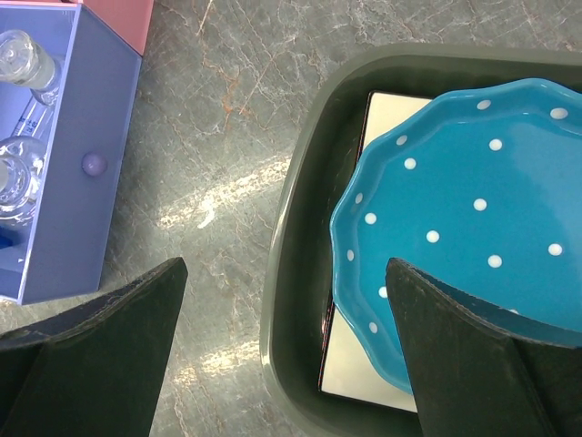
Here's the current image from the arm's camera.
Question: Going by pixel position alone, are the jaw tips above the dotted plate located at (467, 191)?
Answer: no

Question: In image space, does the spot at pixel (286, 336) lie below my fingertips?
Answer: yes

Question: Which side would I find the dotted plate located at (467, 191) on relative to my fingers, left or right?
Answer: right

